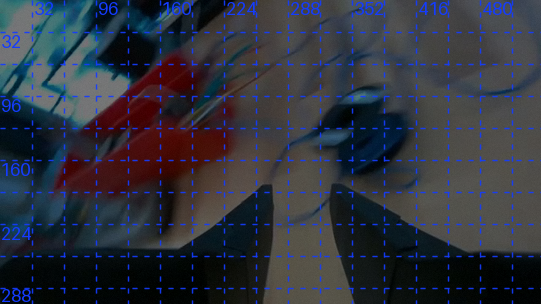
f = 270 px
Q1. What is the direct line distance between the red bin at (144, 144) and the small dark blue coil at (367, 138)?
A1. 233 mm.

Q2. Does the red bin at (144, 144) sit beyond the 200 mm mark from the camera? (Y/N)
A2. Y.

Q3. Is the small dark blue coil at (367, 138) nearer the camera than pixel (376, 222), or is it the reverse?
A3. Pixel (376, 222).

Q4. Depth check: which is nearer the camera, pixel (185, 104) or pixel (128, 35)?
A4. Pixel (185, 104).

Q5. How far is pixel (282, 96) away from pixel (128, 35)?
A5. 327 mm.

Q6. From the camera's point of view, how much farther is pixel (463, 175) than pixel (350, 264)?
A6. 99 mm.

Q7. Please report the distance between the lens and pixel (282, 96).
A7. 331 mm.

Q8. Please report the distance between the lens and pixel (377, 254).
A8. 67 mm.

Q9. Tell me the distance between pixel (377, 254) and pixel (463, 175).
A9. 158 mm.

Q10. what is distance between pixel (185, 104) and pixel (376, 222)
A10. 315 mm.

